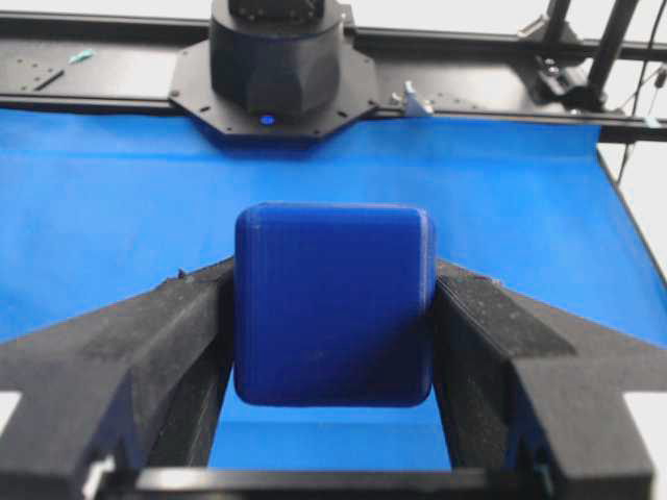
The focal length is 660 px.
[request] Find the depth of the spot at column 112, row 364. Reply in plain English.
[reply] Measured from the camera, the spot at column 112, row 364 is 9.3 cm away.
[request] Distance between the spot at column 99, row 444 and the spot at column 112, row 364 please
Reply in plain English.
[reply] The direct distance between the spot at column 99, row 444 and the spot at column 112, row 364 works out to 1.1 cm.
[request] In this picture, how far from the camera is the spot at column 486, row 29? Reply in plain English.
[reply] Seen from the camera, the spot at column 486, row 29 lies at a depth of 78.5 cm.
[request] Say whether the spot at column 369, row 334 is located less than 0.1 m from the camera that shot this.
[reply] No
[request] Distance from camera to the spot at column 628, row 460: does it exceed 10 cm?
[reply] No
